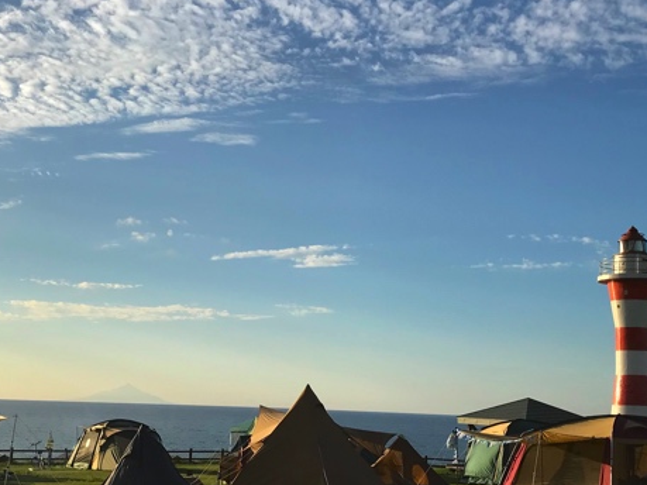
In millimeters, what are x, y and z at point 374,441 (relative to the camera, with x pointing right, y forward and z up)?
(1433, 26463, -5679)

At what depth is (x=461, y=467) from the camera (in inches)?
1436

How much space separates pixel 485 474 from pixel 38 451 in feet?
61.4

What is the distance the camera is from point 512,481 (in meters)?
17.9

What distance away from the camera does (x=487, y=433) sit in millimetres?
28288

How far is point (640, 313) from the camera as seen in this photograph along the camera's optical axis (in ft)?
88.8

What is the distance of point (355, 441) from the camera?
86.4 feet

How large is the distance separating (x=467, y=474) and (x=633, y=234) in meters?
9.58

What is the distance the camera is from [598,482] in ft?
55.5

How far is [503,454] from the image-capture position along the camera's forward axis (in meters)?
29.5

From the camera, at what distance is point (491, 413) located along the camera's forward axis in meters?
30.8

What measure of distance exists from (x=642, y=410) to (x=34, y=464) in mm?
22657

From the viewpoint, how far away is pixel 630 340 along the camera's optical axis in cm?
2689

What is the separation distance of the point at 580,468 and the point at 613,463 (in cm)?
122

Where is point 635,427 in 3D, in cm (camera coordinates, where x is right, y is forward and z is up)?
(538, 1633, -323)

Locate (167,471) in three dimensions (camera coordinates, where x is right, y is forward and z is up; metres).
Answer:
(-2.39, 14.12, -3.51)
